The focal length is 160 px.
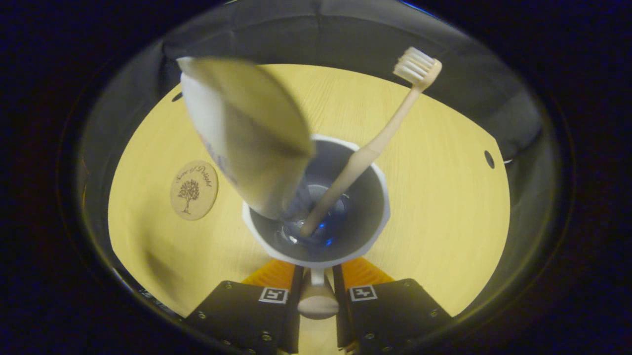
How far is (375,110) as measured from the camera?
22.5 cm

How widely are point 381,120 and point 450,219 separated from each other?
0.675 ft

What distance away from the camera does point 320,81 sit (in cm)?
24.3

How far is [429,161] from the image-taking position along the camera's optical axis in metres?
0.197

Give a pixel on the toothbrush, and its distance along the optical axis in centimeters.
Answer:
(368,150), 7.3 centimeters

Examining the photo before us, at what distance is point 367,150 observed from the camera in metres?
0.073

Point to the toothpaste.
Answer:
(242, 138)

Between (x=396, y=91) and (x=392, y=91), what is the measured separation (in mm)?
14

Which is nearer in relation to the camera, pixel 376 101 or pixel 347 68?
pixel 376 101

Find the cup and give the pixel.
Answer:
(346, 231)

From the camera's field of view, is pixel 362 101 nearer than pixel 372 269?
No

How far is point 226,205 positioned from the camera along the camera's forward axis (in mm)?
163

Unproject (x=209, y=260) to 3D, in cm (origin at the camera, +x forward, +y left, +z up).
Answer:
(13.9, 13.4, -11.1)

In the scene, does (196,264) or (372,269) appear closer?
(372,269)

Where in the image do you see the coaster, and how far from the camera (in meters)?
(194, 190), 0.163 meters

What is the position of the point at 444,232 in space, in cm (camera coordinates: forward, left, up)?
(16.1, -18.4, -8.4)

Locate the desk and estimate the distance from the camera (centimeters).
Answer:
[444,197], 17.9 centimeters

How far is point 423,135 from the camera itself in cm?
21.4

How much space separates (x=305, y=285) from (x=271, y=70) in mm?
392

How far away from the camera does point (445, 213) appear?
0.171 meters

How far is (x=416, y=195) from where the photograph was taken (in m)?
0.179

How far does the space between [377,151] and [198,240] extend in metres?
0.219
